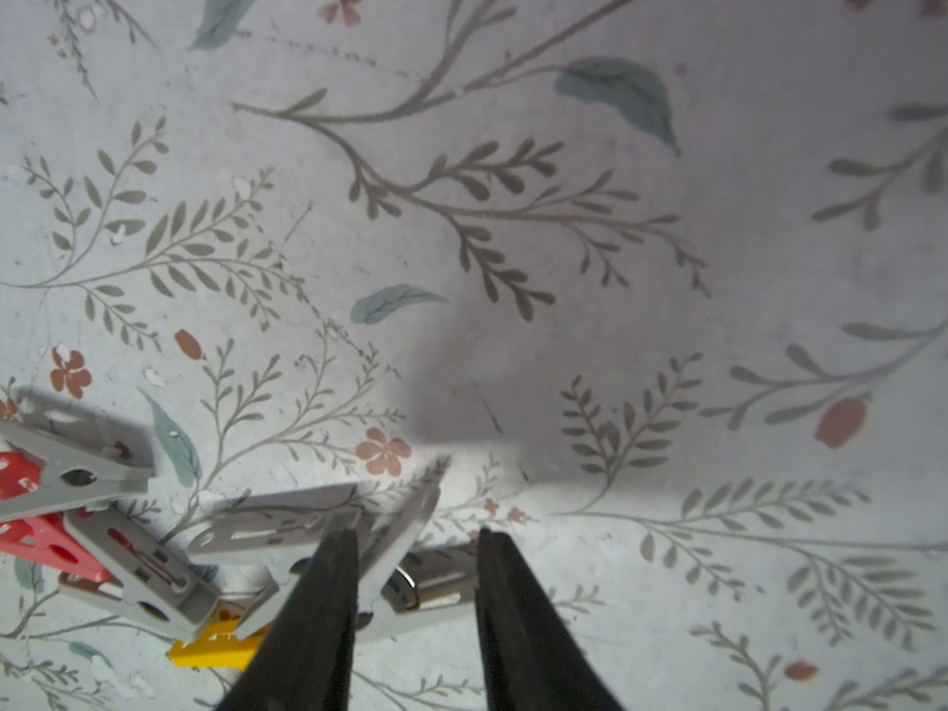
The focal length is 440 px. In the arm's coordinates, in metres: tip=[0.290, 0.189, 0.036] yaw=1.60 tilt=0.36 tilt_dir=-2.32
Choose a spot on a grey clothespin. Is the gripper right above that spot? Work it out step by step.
Grey clothespin: at (397, 546)
Spot straight below the gripper: (439, 498)
Offset right in the image ≈ -0.009 m
Offset up in the image ≈ -0.011 m
Image right, in the arm's axes = (cos(yaw), sin(yaw)) = (cos(1.60), sin(1.60)) = (-0.029, 1.000)
Image up, in the arm's axes = (-sin(yaw), cos(yaw)) = (-1.000, -0.029)
Move = offset right × image right + offset up × image up = -0.009 × (-0.029, 1.000) + (-0.011) × (-1.000, -0.029) = (0.011, -0.009) m
Target = tip + move = (0.290, 0.189) + (0.011, -0.009) = (0.301, 0.180) m
Length of the move = √(0.011² + (-0.009)²) = 0.014 m
Lined up (within 0.02 m)? 0.014 < 0.02, so yes
